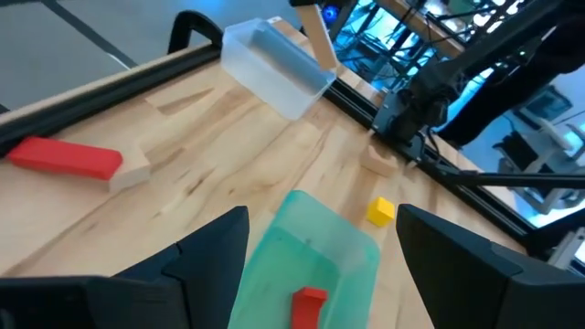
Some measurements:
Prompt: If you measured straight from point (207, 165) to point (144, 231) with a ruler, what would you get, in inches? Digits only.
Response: 4.5

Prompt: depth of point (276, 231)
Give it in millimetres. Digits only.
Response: 371

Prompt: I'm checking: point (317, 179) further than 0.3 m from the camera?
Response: yes

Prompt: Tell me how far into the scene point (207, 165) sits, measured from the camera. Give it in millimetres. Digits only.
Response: 382

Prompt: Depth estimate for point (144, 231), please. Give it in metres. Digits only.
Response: 0.299

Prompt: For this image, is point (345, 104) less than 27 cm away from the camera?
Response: no

